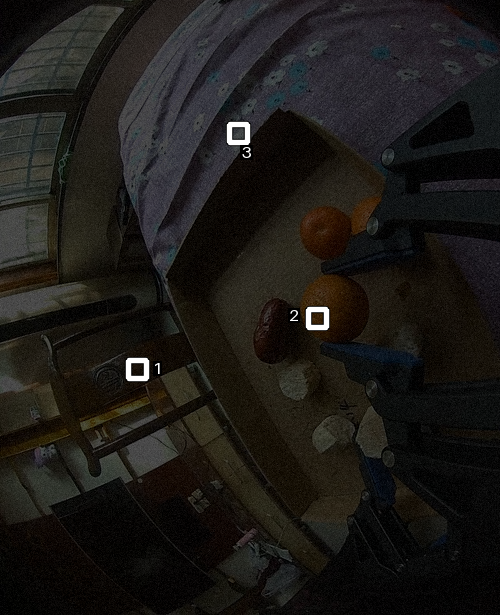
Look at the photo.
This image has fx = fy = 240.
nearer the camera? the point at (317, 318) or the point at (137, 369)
the point at (317, 318)

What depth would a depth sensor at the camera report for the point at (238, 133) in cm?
~18.8 cm

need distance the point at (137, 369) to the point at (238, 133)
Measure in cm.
~66.7 cm

